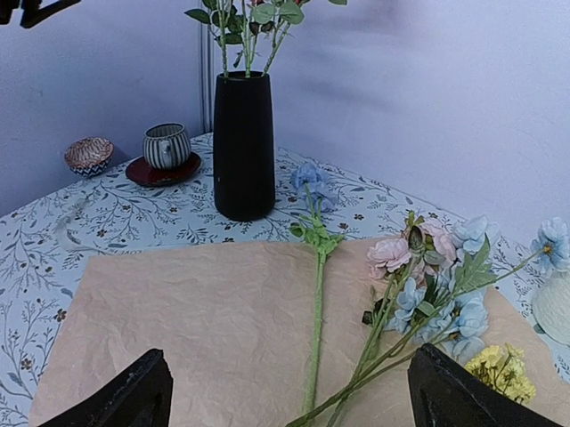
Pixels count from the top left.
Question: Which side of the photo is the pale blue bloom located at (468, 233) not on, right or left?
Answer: left

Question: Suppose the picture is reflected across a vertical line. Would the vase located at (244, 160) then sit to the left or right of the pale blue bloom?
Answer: right

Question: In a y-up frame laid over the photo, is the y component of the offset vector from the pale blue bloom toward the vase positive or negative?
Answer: positive

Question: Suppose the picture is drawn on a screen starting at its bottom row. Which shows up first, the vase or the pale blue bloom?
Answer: the pale blue bloom

